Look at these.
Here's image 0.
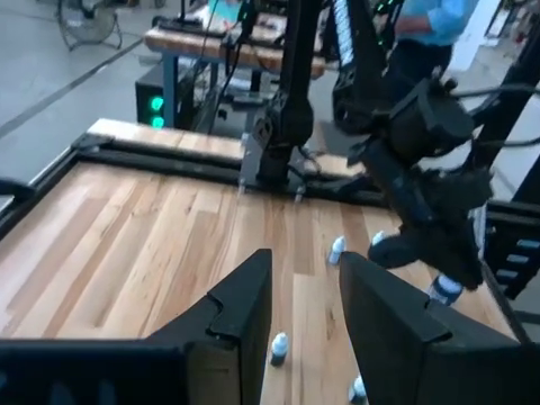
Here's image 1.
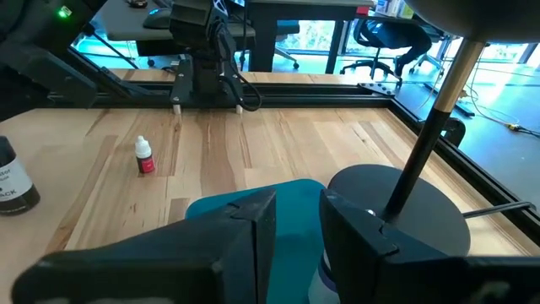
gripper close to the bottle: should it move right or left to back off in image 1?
right

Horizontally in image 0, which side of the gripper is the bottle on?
right

